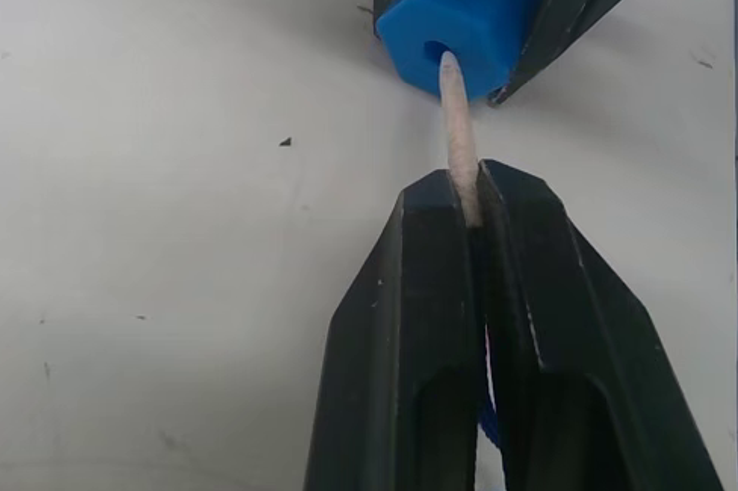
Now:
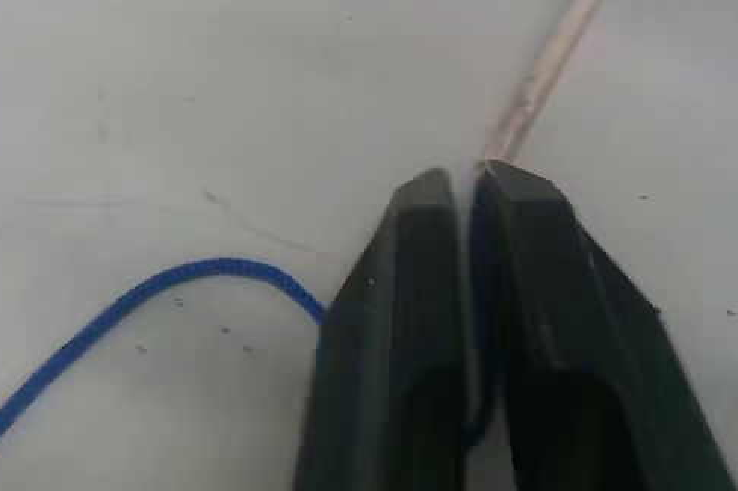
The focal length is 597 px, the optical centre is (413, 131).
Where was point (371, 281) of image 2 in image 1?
on the gripper
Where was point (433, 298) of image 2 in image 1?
on the gripper
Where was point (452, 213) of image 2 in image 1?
on the gripper
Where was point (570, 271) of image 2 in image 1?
on the gripper
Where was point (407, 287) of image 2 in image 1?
on the gripper
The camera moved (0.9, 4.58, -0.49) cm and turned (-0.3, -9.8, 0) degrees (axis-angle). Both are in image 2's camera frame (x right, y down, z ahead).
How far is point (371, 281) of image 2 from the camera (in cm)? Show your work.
In image 1: it moves with the camera, so can't triangulate
Depth by eye ≈ 6.9 cm
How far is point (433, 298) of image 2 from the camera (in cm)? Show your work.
In image 1: it moves with the camera, so can't triangulate
Depth by eye ≈ 6.3 cm
